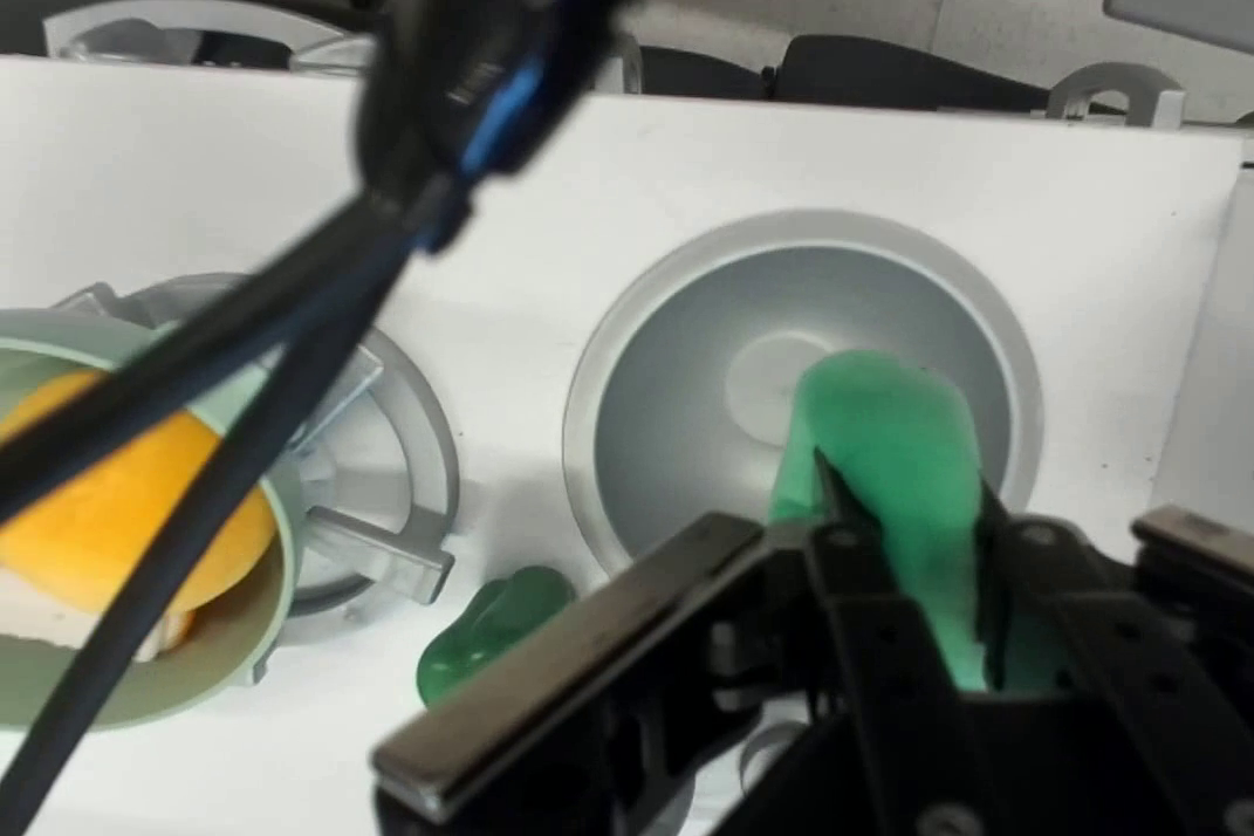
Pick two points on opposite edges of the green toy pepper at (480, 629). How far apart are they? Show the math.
Real size ≈ 5.6 cm
Opposite edges: (415, 679), (557, 571)
Size in pixels = √((557 − 415)² + (679 − 571)²) = 178 px
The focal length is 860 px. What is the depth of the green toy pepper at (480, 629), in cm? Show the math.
Depth = focal length × real size / size in pixels = 860 × 5.6 / 178 = 27.1 cm
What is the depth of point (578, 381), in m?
0.275
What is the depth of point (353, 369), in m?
0.256
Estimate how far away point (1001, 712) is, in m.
0.093
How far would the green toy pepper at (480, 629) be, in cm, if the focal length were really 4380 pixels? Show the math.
Depth = focal length × real size / size in pixels = 4380 × 5.6 / 178 = 137.8 cm
